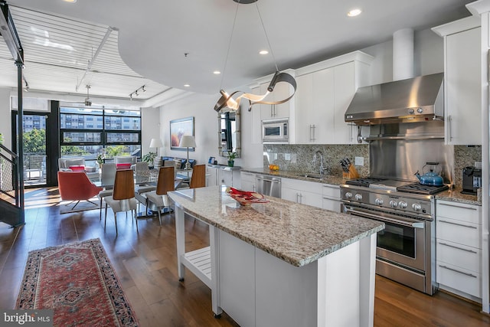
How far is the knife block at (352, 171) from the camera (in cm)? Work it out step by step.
Endpoints: (342, 174), (359, 174)
True size ≈ 22.7 cm
Size in the image = 359 - 342 = 17 px
Focal length ≈ 270 px
Depth = focal length · true size / size in the image = 270 · 22.7 / 17 = 360.5 cm
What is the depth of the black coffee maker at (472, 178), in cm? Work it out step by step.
Endpoints: (471, 166), (471, 194)
True size ≈ 26.2 cm
Size in the image = 194 - 166 = 28 px
Depth = focal length · true size / size in the image = 270 · 26.2 / 28 = 252.6 cm
